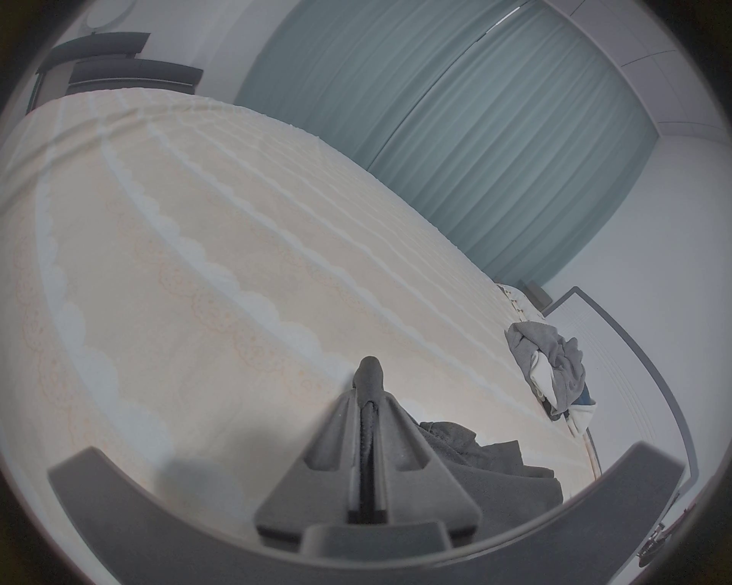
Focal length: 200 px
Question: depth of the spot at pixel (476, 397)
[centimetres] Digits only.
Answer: 16.9

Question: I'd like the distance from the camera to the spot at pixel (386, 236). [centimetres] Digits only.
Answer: 32.6

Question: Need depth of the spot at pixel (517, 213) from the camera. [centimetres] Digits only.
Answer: 118.7

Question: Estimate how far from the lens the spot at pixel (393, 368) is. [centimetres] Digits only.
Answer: 13.1

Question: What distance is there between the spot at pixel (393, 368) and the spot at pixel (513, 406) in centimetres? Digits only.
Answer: 22.4

